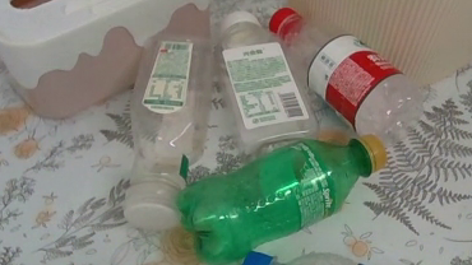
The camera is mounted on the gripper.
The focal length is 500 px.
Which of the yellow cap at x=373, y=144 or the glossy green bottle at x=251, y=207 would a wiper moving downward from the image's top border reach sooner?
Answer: the yellow cap
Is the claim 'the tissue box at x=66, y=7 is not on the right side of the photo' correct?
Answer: yes
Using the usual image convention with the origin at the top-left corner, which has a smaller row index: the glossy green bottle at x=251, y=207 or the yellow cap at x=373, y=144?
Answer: the yellow cap
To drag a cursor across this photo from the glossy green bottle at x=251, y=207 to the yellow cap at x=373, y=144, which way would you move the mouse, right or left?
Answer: right
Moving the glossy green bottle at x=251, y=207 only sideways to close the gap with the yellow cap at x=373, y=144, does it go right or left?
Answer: right
